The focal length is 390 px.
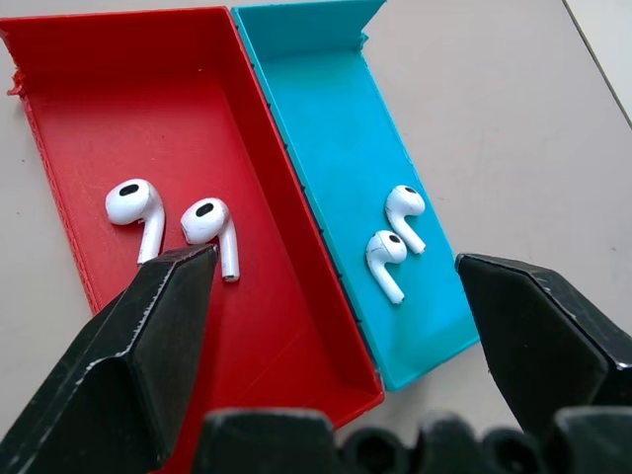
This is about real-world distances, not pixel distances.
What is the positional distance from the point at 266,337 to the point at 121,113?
0.322ft

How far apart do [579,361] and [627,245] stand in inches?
8.70

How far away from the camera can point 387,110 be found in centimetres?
18.8

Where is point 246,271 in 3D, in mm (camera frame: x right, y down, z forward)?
(-23, 13, 143)

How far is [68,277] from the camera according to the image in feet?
0.412

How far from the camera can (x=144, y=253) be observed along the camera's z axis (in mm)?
127

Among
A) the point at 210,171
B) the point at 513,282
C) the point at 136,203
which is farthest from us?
the point at 210,171

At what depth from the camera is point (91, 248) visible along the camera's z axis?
0.128m

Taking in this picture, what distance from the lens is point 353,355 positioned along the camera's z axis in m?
0.128

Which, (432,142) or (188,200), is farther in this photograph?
(432,142)

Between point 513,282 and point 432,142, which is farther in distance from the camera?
point 432,142

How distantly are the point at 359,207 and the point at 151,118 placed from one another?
0.090 m

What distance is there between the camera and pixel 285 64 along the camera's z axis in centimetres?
17.5

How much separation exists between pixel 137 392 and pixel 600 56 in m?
0.361

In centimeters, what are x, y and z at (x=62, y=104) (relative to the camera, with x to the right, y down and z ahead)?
(-8.8, -4.7, 13.7)

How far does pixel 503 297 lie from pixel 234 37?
0.121m

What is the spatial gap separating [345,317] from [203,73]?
0.366ft

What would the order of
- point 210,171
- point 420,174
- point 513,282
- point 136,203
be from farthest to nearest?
point 420,174, point 210,171, point 136,203, point 513,282

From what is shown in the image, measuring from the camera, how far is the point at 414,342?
0.158 m

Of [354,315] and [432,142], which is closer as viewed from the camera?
[354,315]

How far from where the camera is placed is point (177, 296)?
0.241 ft

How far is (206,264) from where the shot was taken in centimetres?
9.5

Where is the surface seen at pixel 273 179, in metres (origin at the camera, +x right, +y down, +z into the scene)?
(-0.013, -0.021, 0.142)
